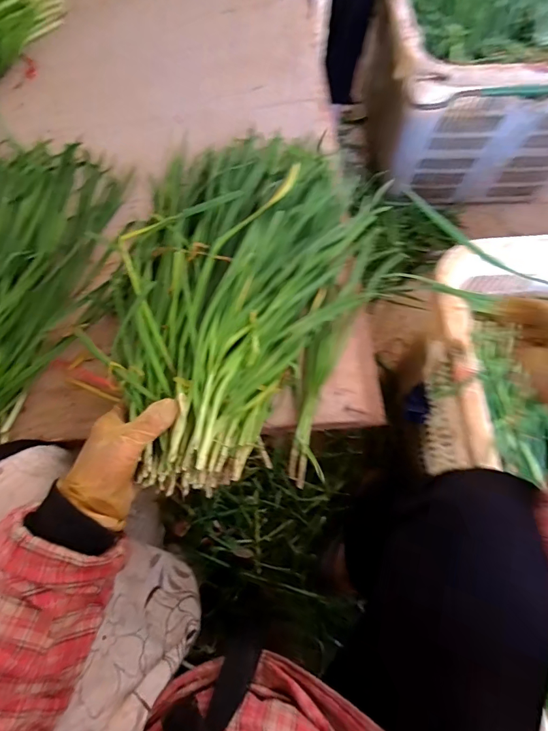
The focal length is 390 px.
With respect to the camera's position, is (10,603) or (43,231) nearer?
(10,603)

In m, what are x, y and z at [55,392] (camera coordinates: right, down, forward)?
(-0.246, 0.030, 0.429)

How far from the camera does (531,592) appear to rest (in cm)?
30.0

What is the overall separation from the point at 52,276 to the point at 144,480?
0.283 m

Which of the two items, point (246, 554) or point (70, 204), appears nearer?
point (70, 204)

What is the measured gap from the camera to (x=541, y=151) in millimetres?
818

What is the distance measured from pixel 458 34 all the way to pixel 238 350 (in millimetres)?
813

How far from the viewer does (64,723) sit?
0.324 meters

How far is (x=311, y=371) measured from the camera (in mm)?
421

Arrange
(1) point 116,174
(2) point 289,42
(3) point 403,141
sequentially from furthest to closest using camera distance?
(3) point 403,141 > (2) point 289,42 > (1) point 116,174

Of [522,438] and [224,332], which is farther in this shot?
[522,438]

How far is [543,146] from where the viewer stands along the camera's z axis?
0.807 m

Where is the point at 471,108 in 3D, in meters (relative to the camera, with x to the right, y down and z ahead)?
(0.349, -0.456, 0.703)

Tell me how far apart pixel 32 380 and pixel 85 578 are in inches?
8.85

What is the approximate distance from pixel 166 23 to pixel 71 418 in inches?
25.08

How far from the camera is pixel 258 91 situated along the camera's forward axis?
55.8cm

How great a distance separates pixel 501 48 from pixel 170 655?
3.383 ft

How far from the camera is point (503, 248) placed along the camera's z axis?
0.523 m

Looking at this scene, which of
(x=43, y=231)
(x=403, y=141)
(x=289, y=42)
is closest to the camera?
(x=43, y=231)

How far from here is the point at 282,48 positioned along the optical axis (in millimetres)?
591

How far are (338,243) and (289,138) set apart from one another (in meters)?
0.193

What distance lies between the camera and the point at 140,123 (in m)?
0.541

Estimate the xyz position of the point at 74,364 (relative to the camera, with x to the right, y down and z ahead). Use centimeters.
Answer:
(-22.5, -0.2, 43.1)
